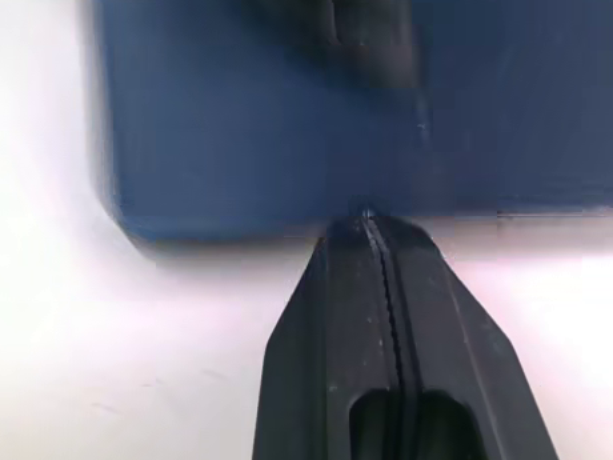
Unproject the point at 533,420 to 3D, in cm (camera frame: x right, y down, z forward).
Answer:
(2.5, 2.1, 5.9)

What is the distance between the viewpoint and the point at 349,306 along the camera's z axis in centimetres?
6.7

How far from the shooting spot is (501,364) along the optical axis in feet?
0.207

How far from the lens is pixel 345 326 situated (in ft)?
0.209

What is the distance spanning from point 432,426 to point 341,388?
0.036ft

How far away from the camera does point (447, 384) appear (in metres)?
0.057

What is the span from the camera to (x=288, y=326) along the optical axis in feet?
0.228

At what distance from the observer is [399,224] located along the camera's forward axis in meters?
0.085

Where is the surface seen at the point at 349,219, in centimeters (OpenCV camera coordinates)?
(0.7, -0.2, 9.1)

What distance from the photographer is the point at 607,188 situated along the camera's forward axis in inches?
3.93

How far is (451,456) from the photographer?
57 millimetres

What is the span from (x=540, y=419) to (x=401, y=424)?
0.015 metres

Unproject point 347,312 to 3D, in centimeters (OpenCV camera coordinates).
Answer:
(0.5, 1.0, 6.6)

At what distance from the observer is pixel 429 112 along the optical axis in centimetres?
9.6

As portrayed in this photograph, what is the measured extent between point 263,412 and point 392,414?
1.5 centimetres

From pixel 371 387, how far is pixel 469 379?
1.1cm
